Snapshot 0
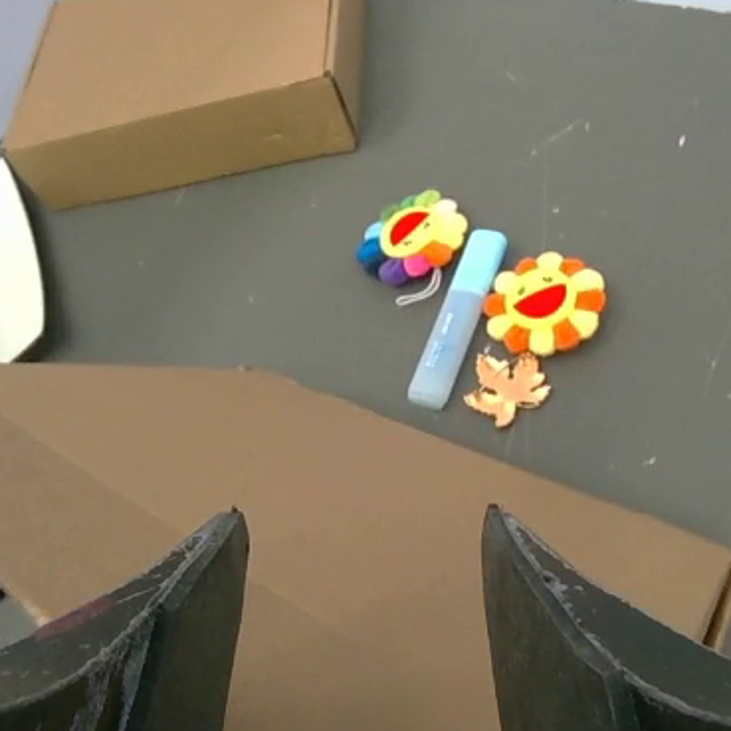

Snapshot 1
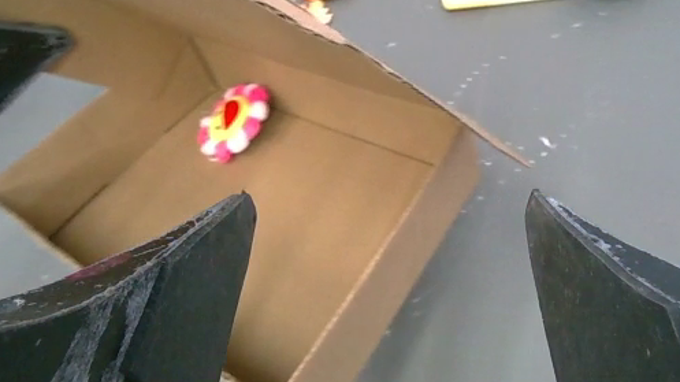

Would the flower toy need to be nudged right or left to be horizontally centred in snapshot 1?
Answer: right
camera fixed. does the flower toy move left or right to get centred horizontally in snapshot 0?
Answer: left
